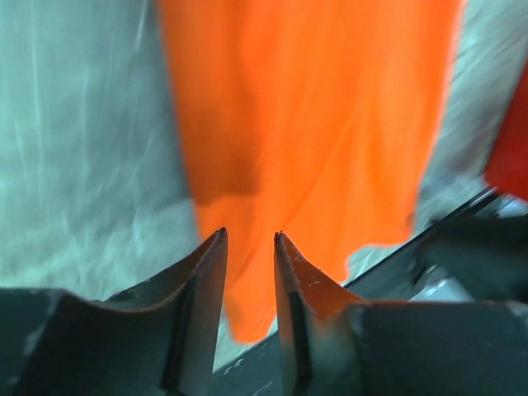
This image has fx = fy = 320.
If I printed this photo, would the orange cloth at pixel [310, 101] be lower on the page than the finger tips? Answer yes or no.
no
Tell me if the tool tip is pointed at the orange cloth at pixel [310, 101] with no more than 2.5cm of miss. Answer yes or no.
no
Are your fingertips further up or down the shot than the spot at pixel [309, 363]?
up
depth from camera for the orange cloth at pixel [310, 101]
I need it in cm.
18.5
